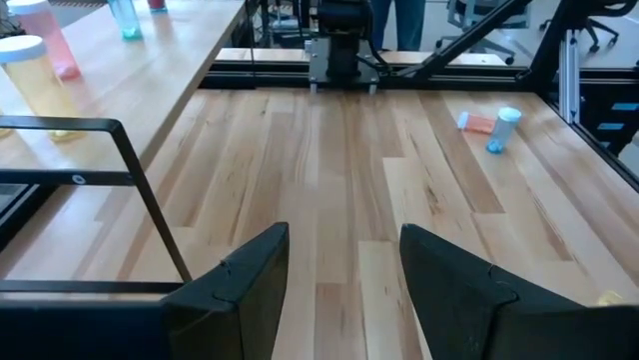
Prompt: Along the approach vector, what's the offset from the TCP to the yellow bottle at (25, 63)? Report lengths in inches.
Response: About 4.1 in along the axis.

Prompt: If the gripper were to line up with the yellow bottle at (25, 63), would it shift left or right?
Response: Left!

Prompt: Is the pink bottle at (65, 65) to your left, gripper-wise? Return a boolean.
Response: true

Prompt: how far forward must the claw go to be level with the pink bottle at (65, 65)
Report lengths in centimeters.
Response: 20.3 cm forward.

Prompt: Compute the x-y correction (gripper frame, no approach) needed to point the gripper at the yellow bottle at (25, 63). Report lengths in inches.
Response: You'd move 7.3 in left and 2.2 in up.

